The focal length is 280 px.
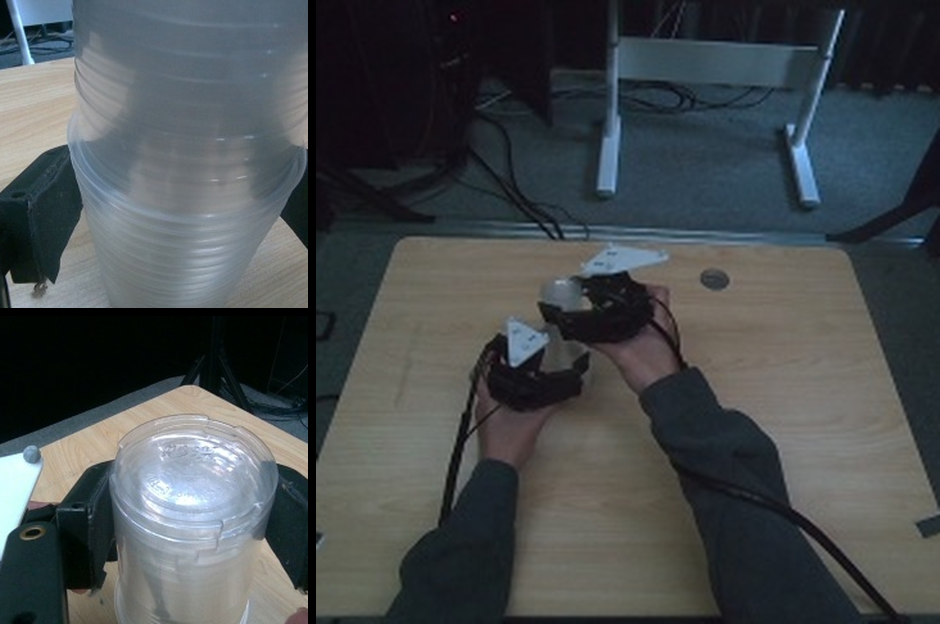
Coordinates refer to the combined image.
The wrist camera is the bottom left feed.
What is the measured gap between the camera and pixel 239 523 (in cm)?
7.6

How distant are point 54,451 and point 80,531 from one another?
0.35 meters

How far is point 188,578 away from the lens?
0.269ft

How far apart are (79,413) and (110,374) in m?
0.23

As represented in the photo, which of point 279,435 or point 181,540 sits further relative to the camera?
point 279,435

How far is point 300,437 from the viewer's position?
52.37 inches

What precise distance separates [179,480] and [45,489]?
297 mm

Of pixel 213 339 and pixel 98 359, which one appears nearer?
pixel 98 359

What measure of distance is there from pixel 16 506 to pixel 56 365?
3.726ft

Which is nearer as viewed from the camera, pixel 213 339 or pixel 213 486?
pixel 213 486

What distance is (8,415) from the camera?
1106mm

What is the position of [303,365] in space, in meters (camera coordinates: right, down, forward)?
(0.663, -0.464, 1.213)

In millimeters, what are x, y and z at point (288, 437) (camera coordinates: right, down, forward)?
(189, -46, 387)

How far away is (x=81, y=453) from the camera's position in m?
0.39

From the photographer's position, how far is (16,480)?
0.11 metres

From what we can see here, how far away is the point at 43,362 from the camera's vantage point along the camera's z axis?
1.06 m

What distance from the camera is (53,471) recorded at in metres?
0.37

